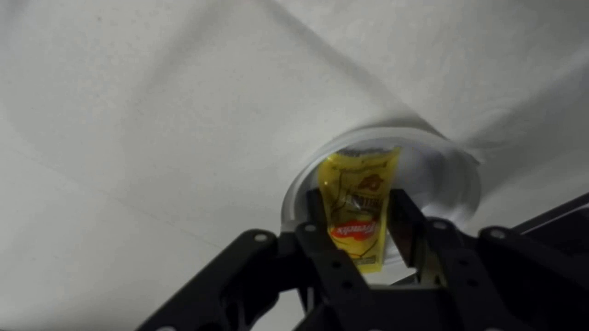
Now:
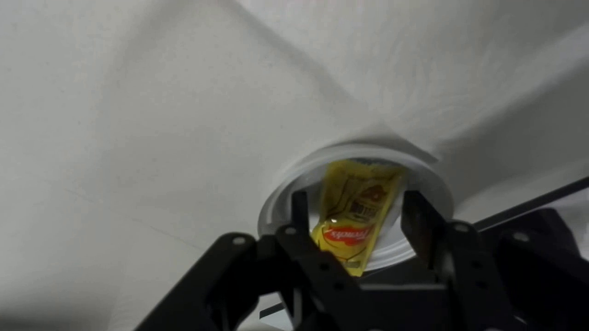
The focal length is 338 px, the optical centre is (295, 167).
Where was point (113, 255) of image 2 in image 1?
[166, 272]
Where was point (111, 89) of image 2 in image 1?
[185, 111]
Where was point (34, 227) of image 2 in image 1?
[97, 246]
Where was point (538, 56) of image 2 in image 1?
[575, 62]
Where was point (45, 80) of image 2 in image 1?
[129, 106]
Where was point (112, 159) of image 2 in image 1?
[178, 177]
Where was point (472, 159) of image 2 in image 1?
[513, 163]
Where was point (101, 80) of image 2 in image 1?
[178, 104]
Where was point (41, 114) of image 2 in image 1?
[120, 137]
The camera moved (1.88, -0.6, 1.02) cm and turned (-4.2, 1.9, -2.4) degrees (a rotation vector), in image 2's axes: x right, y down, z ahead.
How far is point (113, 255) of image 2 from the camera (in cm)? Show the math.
In image 1: (166, 272)
Lens distortion: small
With the camera's turn undone = (166, 272) rotated by (4.2, -1.9, 2.4) degrees = (152, 241)
Shift in x = 152 − 113 = 39 px
Pixels from centre = 152 − 295 = -143 px
Depth = (focal length × move right − pixels from centre × move ahead) / shift = (338 × 1.88 − (-143) × 1.02) / 39 = (635.44 − (-145.86)) / 39 = 781.3 / 39 = 20.0 cm
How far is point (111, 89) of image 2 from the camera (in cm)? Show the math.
In image 1: (185, 111)
Lens distortion: small
With the camera's turn undone = (185, 111) rotated by (4.2, -1.9, 2.4) degrees = (174, 79)
Shift in x = 174 − 111 = 63 px
Pixels from centre = 174 − 295 = -121 px
Depth = (focal length × move right − pixels from centre × move ahead) / shift = (338 × 1.88 − (-121) × 1.02) / 63 = (635.44 − (-123.42)) / 63 = 758.86 / 63 = 12.0 cm
